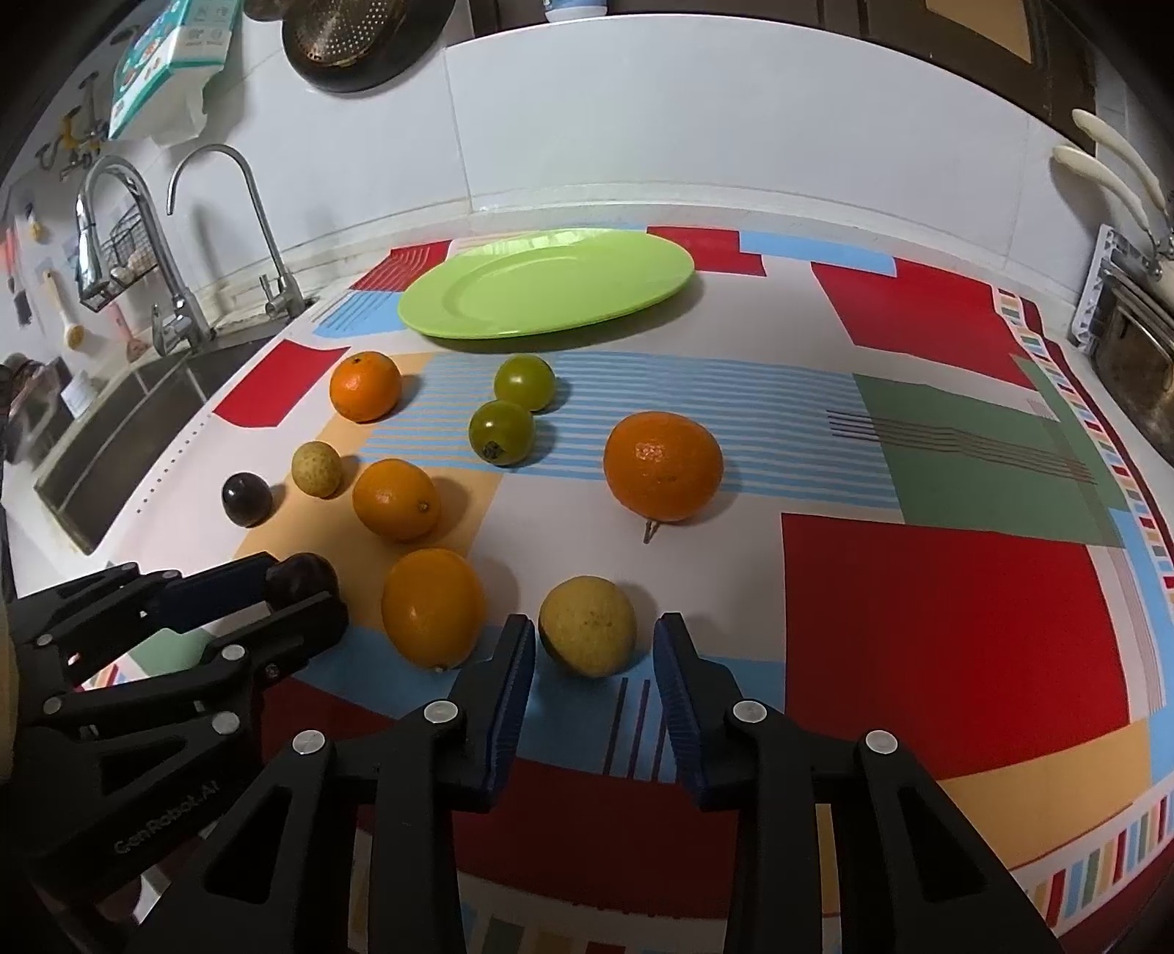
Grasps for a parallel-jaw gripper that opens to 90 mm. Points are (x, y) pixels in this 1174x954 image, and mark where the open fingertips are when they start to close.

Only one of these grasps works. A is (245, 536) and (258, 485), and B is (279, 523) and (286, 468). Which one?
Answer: A

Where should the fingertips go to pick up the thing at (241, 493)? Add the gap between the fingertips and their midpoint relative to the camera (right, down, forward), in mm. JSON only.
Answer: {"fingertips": [[220, 527], [288, 490]], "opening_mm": 48, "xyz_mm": [-172, 2, 180]}

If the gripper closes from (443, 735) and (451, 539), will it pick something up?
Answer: Yes

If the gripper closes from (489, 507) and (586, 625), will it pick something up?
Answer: No

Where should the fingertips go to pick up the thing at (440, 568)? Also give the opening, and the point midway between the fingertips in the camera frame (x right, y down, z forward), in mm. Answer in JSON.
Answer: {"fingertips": [[379, 678], [511, 570]], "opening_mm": 57, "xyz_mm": [-47, 38, 134]}

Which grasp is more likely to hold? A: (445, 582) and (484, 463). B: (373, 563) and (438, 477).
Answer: B

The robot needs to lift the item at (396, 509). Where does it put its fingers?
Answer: [[370, 564], [434, 473]]

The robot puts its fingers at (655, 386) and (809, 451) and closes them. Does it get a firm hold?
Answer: No

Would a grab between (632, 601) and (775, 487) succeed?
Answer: No

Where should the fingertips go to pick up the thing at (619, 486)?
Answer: [[561, 491], [761, 485]]

